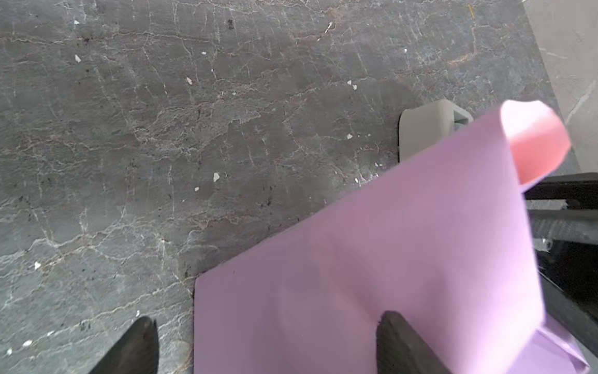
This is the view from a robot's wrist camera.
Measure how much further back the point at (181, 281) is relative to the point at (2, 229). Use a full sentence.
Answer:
Relative to the camera, the point at (181, 281) is deeper than the point at (2, 229) by 4.8 centimeters.
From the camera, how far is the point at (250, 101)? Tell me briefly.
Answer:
The point at (250, 101) is at a depth of 26.9 centimeters.
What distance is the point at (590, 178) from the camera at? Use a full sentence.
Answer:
The point at (590, 178) has a depth from the camera of 20.2 centimeters.
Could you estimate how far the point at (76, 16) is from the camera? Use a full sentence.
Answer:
Seen from the camera, the point at (76, 16) lies at a depth of 20.4 centimeters.
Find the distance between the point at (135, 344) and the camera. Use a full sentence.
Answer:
The picture puts the point at (135, 344) at a depth of 8.4 centimeters.
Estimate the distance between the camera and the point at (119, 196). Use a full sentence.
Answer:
The point at (119, 196) has a depth from the camera of 20.4 centimeters.
